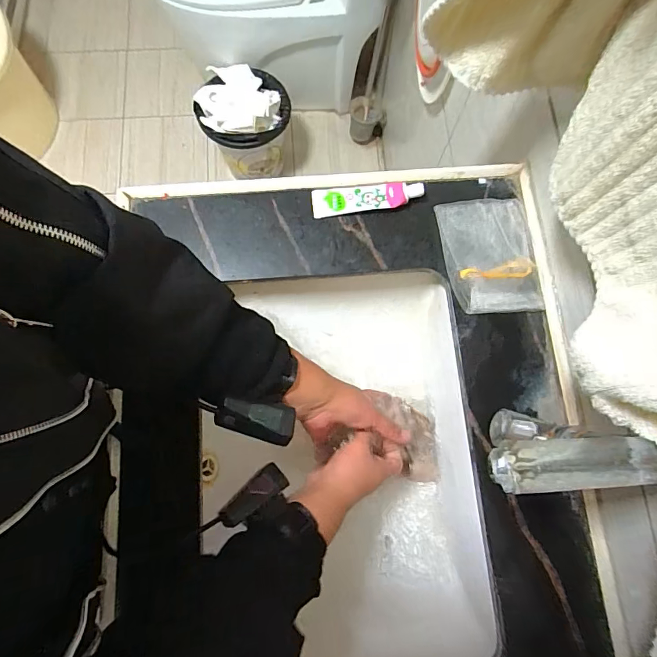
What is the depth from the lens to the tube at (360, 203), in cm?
51.8
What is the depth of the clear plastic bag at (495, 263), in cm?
50.0
